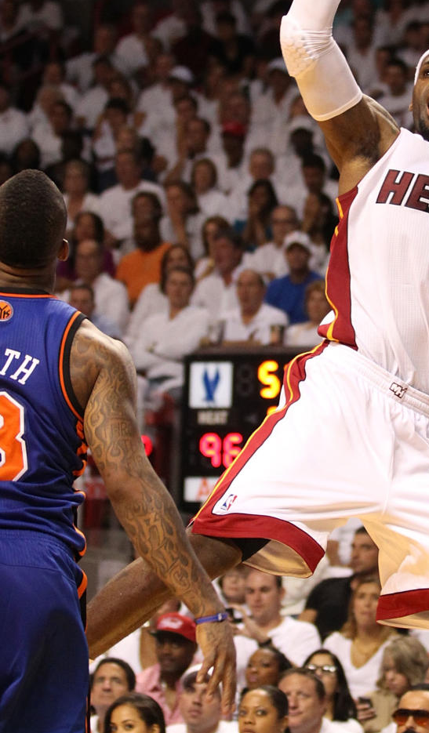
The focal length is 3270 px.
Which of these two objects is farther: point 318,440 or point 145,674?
point 145,674

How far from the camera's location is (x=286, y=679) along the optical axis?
15384mm

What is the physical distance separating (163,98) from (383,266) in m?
21.7

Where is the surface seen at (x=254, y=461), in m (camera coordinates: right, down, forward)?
(0.12, 0.29, 9.92)

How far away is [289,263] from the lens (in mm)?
24771

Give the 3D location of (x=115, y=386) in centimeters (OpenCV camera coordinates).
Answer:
(-27, 5, 899)

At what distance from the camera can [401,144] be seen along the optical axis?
34.1 ft

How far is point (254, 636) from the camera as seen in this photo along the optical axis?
61.1 ft

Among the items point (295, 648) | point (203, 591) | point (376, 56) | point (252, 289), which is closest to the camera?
point (203, 591)

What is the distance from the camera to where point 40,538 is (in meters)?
8.90

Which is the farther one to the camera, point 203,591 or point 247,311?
point 247,311

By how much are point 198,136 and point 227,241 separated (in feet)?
14.7

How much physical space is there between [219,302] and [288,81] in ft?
17.7

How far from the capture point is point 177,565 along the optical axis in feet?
30.1

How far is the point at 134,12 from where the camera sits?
113ft

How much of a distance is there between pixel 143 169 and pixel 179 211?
2869mm

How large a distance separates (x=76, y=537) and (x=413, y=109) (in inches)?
93.6

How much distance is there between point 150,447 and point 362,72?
1063 cm

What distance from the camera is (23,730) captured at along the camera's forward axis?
28.7ft

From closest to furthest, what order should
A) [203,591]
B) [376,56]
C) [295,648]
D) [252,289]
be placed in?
[203,591] < [295,648] < [252,289] < [376,56]

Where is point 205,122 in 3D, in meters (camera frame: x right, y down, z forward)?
(-0.08, -2.22, 29.80)

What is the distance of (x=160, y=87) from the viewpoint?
32020 millimetres

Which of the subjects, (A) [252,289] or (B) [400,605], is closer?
(B) [400,605]
